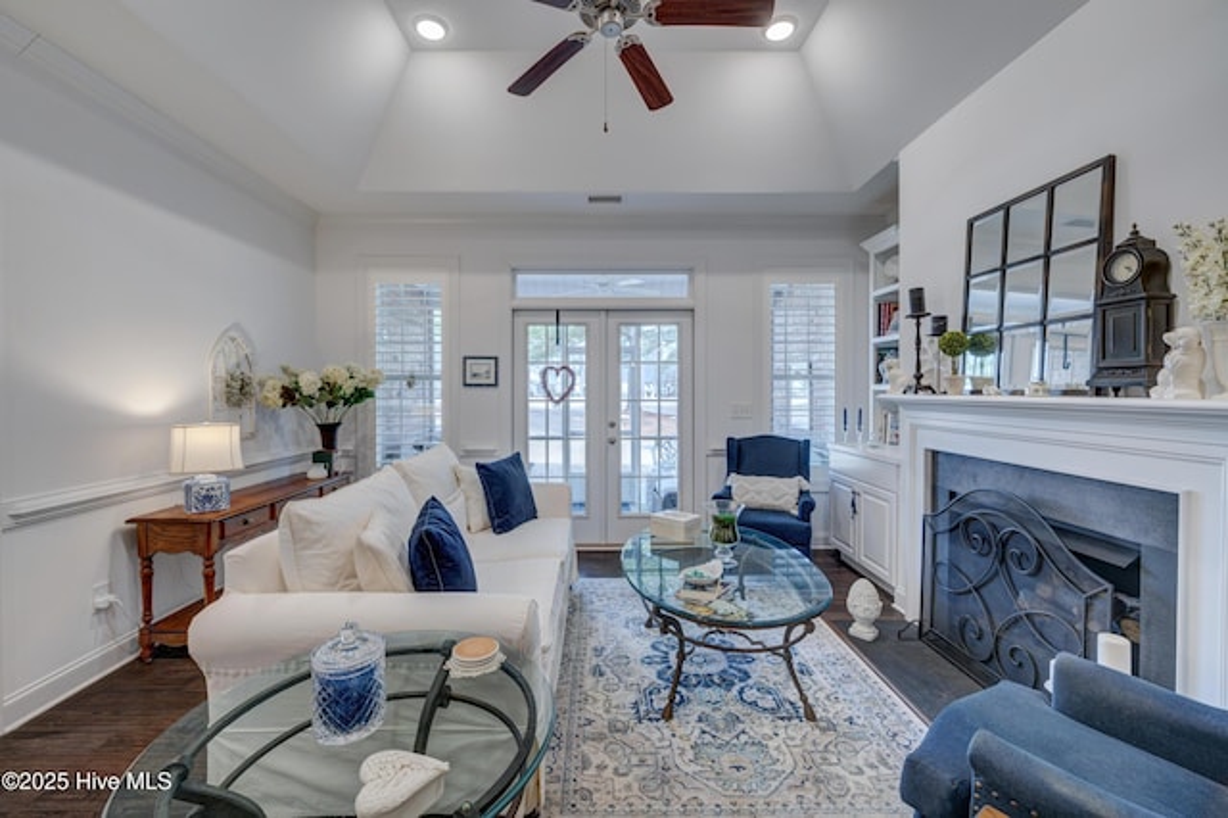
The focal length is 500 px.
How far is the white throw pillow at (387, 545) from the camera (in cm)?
172.6
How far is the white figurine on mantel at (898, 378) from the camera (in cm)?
310.4
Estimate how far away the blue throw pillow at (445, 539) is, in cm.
173.4
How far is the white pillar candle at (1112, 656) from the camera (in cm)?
170.6
